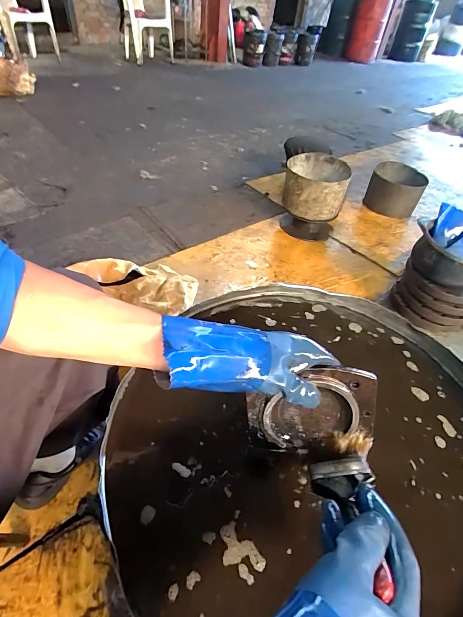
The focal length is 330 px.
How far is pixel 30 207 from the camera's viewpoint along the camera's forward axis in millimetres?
1447

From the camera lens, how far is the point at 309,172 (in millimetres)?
1493

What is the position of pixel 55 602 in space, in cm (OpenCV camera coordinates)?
(-32.7, 54.7, 60.8)

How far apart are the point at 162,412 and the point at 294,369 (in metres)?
0.254

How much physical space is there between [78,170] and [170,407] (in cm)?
163.7

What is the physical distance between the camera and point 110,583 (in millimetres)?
595

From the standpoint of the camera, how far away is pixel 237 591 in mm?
339

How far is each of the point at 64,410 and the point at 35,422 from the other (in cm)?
5.0

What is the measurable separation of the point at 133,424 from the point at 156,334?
0.230 metres

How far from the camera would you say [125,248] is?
1364 mm

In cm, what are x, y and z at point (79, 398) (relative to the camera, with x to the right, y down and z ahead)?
(-21.0, 12.5, 45.3)

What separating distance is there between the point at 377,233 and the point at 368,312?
3.601 ft

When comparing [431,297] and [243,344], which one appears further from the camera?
[431,297]

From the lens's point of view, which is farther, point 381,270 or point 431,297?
point 381,270

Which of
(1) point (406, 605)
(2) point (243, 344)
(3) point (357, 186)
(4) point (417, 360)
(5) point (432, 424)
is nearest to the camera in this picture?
(1) point (406, 605)

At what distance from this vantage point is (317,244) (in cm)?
148.1

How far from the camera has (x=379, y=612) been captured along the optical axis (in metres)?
0.228

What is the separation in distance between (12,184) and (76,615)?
1.664 meters

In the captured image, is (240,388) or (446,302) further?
(446,302)

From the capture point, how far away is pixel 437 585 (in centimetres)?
35.9

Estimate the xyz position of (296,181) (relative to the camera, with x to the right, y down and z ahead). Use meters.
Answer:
(0.272, -0.529, 1.355)

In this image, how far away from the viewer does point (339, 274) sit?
1.346 m

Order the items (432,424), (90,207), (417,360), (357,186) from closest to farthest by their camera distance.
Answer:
1. (432,424)
2. (417,360)
3. (90,207)
4. (357,186)
